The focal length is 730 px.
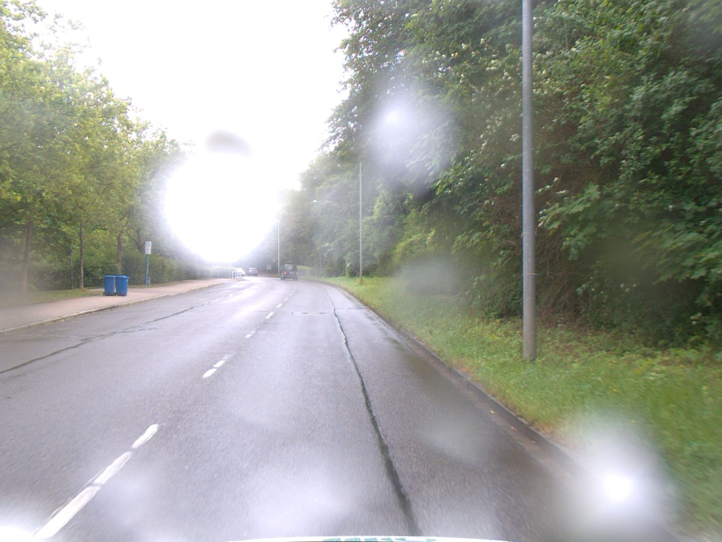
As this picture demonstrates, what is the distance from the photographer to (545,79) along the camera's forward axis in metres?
10.4

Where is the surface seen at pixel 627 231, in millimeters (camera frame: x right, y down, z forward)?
(3341, -470, 9247)

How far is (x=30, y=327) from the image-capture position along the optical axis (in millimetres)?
20140

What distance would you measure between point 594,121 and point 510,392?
3.78 metres

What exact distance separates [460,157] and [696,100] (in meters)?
4.57

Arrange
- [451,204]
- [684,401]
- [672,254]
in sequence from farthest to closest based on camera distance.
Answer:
1. [451,204]
2. [672,254]
3. [684,401]

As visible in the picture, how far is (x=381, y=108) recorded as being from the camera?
69.9ft

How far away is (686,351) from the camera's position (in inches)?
346

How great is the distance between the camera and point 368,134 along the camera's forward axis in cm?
1981

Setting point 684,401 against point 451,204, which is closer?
point 684,401

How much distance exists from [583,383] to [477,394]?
1.68m

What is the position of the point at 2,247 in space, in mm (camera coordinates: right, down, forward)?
(-19098, -1171, 38259)

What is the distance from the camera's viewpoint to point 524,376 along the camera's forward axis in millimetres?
8285

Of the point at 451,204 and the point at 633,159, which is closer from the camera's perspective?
the point at 633,159

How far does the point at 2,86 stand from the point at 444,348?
52.5ft

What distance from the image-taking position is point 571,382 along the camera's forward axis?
7411 mm

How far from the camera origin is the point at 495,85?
11964 millimetres

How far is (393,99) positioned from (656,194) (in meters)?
10.9

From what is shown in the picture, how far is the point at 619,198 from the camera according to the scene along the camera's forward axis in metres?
9.81

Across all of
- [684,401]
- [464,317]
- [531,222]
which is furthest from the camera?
[464,317]

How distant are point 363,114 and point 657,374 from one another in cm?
1387

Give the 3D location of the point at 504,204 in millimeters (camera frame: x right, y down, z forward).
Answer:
(2415, -1059, 12301)
